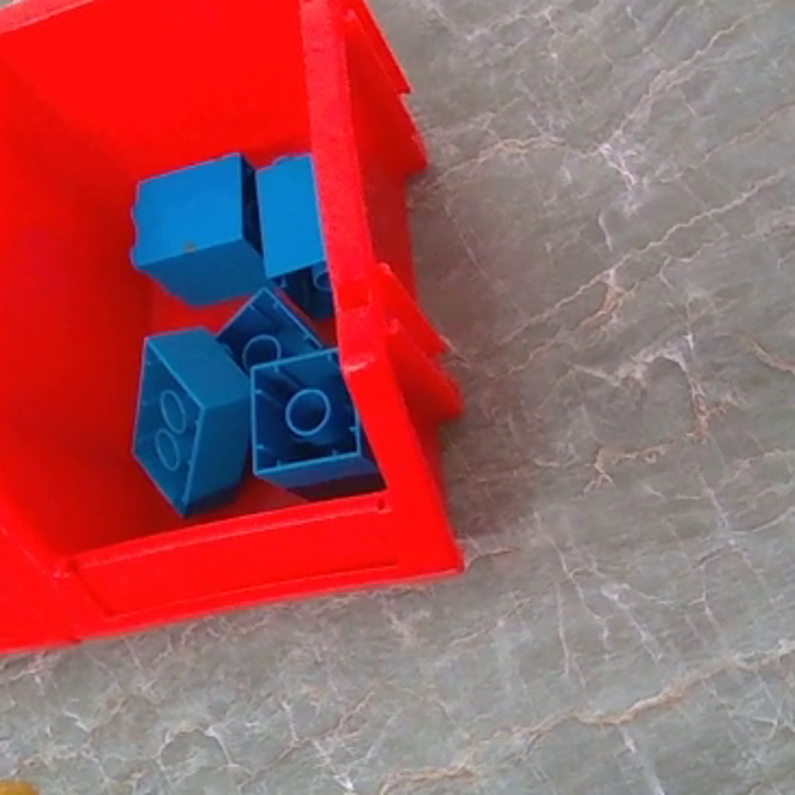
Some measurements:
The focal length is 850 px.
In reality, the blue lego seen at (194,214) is 4.1 centimetres wide.
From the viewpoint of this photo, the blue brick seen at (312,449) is 24.3 centimetres away.
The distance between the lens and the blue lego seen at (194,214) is 26.7 centimetres.
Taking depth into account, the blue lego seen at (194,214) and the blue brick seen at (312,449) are 9.0 centimetres apart.
